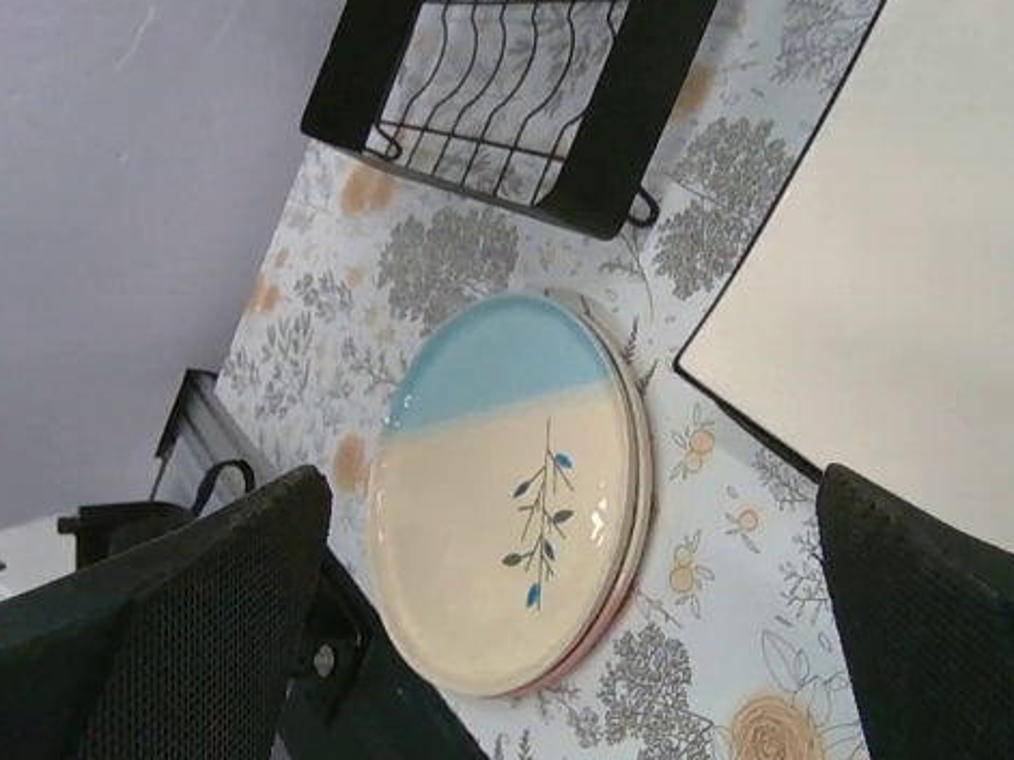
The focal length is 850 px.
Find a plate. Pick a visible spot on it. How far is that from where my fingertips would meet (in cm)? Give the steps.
Where the fingertips would meet: pixel (569, 482), depth ≈ 14.9 cm
Plate: pixel (502, 498), depth ≈ 43.5 cm
Ahead = object depth - fingertip depth = 43.5 - 14.9 = 28.6 cm
Right of the fingertips ≈ -3.7 cm
Down from the fingertips ≈ 4.5 cm
Distance = sqrt(ahead^2 + right^2 + down^2) = sqrt(28.6^2 + (-3.7)^2 + 4.5^2) = 29.2 cm
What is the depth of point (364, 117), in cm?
59.6
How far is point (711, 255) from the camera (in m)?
0.396
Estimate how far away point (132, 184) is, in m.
0.712
